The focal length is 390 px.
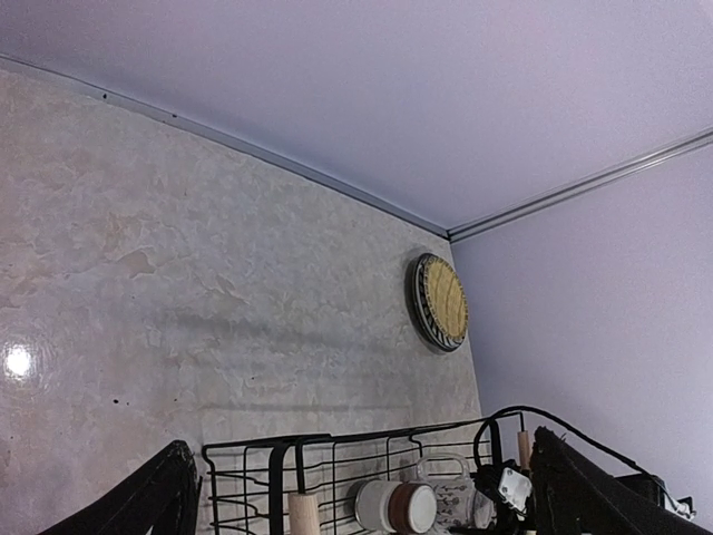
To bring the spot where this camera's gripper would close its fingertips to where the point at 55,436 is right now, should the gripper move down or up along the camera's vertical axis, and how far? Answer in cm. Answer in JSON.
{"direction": "down", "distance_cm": 9.3}

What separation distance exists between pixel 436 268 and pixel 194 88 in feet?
1.884

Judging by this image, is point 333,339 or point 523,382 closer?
point 333,339

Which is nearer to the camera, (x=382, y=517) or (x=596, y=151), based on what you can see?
(x=382, y=517)

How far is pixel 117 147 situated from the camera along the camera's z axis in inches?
14.70

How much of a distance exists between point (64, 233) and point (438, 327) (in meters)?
0.642

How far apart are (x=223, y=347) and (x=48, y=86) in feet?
1.201

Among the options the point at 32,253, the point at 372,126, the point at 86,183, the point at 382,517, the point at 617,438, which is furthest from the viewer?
the point at 617,438

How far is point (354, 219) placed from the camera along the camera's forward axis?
0.697 m

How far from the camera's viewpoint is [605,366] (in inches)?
30.30

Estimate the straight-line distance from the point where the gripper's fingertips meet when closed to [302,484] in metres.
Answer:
0.153

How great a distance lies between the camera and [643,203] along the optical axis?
760mm

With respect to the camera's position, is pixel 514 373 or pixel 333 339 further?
pixel 514 373

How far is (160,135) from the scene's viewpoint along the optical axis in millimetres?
425

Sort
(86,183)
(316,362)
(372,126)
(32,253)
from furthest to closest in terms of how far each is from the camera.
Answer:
1. (372,126)
2. (316,362)
3. (86,183)
4. (32,253)

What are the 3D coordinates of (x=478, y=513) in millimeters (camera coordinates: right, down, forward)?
(163, 330, 444)

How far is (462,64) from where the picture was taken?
46.6 centimetres

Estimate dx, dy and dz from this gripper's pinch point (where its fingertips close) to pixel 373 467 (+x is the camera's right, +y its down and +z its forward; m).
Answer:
(0.023, 0.245, 0.442)

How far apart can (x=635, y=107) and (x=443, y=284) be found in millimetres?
539

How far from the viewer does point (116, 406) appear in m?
0.302

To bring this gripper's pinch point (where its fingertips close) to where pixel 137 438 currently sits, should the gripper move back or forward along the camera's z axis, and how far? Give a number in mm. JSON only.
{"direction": "forward", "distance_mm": 212}

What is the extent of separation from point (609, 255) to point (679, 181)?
26.3cm

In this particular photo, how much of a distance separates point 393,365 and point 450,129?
407mm

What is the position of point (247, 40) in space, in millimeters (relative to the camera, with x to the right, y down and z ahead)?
(-124, -258, 384)

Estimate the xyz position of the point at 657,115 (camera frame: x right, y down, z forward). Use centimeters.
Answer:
(60.3, -30.7, 58.8)

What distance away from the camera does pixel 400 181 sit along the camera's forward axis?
758 mm

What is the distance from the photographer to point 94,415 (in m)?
0.282
